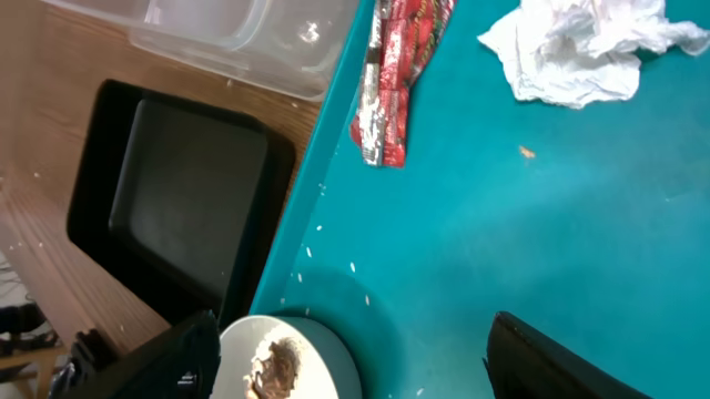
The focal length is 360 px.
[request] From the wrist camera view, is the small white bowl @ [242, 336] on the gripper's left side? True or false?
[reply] true
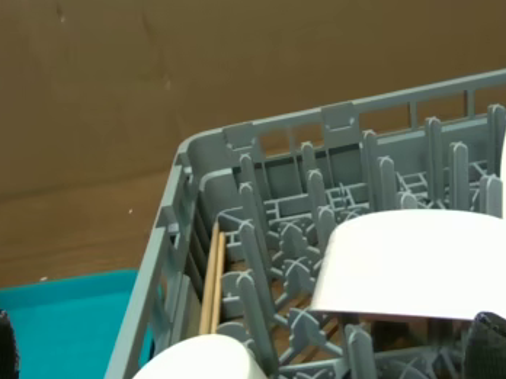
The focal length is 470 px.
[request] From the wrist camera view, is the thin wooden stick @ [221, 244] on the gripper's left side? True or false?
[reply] true
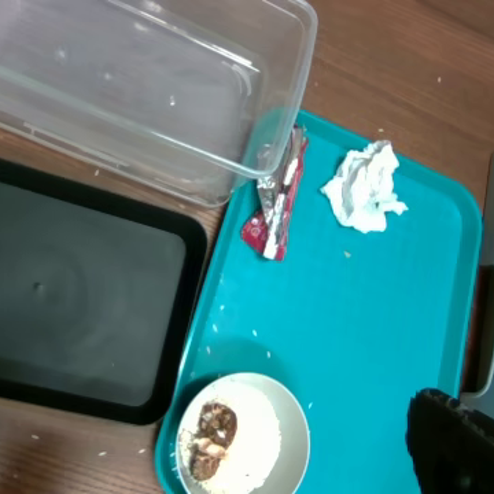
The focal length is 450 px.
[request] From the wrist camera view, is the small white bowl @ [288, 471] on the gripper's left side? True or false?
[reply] false
